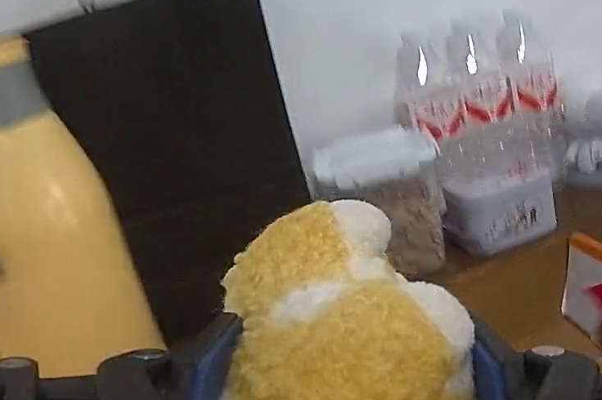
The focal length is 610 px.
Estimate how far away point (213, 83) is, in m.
0.541
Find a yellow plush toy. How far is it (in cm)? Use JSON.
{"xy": [347, 391], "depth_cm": 11.2}
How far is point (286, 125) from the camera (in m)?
0.558
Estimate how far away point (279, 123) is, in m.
0.557
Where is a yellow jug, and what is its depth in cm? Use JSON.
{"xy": [24, 210], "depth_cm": 39.3}
